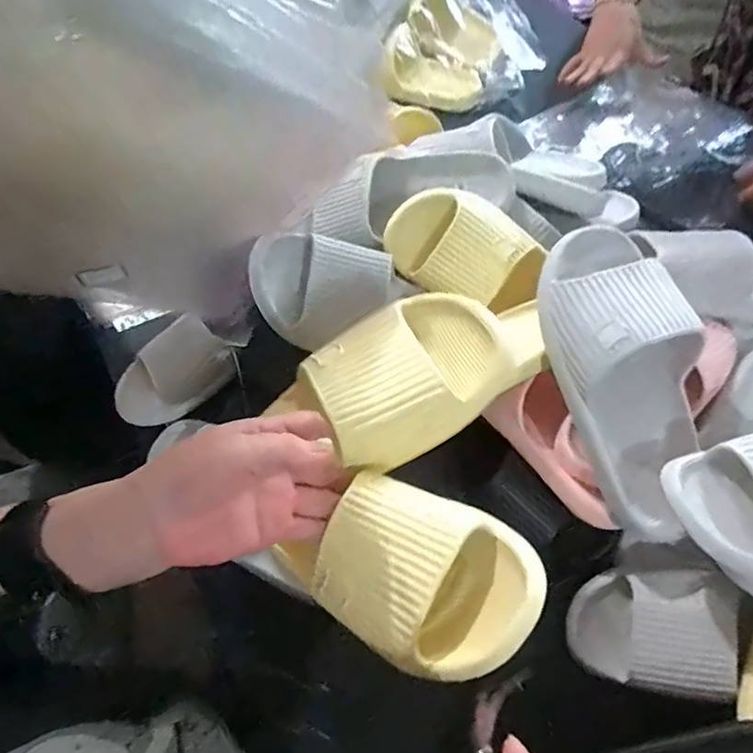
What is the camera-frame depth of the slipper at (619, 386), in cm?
47.0
